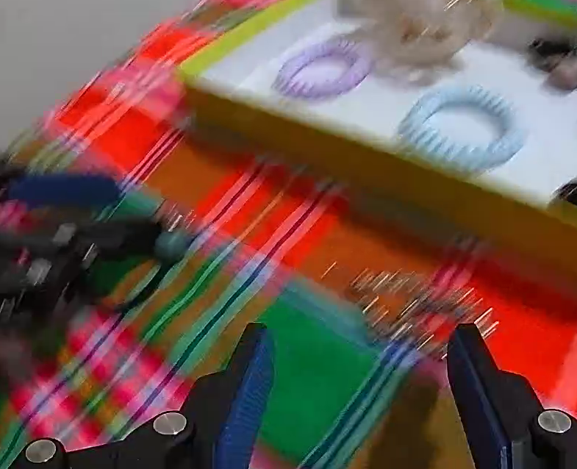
Which is farther away in this picture, the surface at <245, 224> or the surface at <363, 294>? Answer in JSON.
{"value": "surface at <245, 224>"}
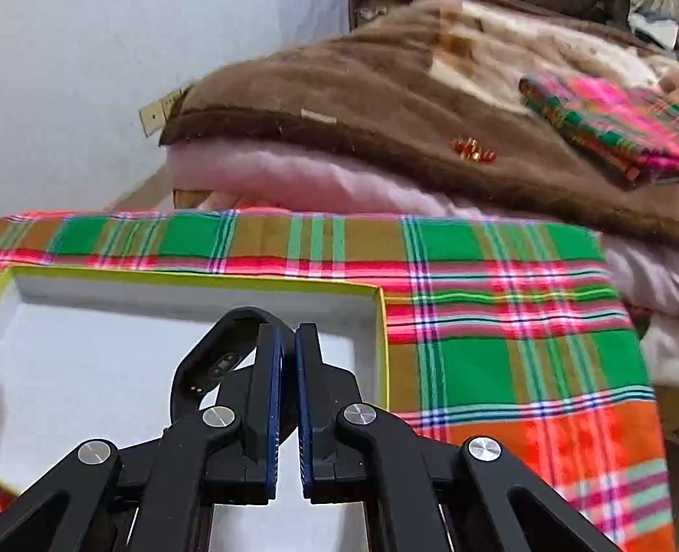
Which is farther away in this picture, the surface at <337, 42> or the surface at <560, 274>? Answer in JSON.
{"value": "surface at <337, 42>"}
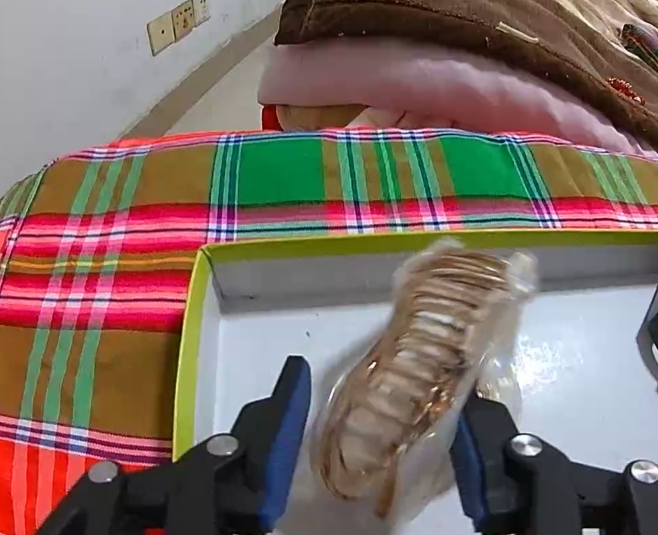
Which is farther away in this picture, the surface at <287, 63> or the surface at <61, 171>? Answer in JSON.
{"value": "surface at <287, 63>"}
